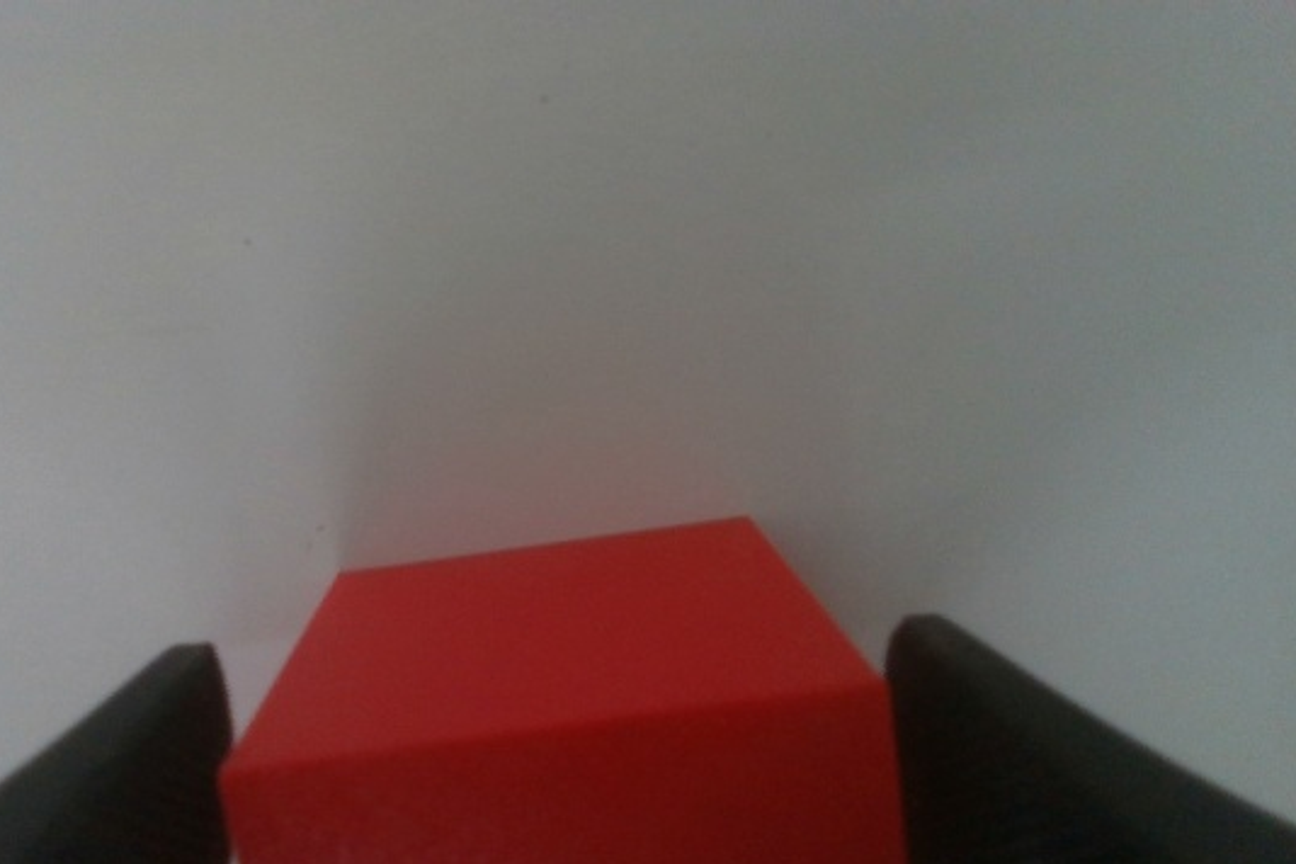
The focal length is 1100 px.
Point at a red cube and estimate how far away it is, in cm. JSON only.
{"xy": [590, 705], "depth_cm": 9.6}
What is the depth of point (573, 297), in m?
0.129
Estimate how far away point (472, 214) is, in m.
0.129
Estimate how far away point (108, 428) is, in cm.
13.3
